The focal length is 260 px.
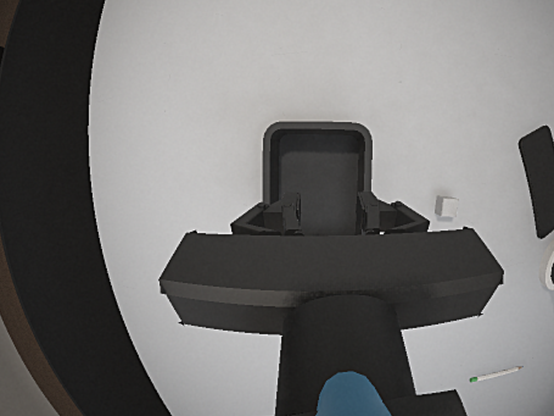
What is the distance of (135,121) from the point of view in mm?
314

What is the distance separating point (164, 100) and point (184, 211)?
0.147 m

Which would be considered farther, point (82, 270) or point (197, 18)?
point (82, 270)

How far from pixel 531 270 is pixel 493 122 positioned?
0.234 metres

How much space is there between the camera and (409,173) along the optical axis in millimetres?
261

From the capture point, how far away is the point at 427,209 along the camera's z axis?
0.864ft

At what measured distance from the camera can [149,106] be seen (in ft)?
1.005

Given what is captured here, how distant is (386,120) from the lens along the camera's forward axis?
0.838 ft

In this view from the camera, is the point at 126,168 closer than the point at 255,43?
No

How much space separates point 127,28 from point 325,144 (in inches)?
14.39

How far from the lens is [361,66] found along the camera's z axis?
0.819 ft

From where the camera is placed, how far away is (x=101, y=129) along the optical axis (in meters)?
0.329

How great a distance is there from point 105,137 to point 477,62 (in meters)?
0.534

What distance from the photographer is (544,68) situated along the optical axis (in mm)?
186

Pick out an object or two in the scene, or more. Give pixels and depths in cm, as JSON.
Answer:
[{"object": "phone", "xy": [543, 179], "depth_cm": 21.4}, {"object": "bin", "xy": [319, 171], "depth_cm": 27.7}, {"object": "block", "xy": [446, 206], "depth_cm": 24.0}, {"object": "pencil", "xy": [494, 373], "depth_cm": 27.6}]

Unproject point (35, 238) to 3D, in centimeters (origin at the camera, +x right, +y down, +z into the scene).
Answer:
(-45.8, 7.2, 34.2)

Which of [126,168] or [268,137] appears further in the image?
[126,168]

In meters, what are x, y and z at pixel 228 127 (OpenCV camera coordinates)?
(-0.059, -0.093, 0.290)
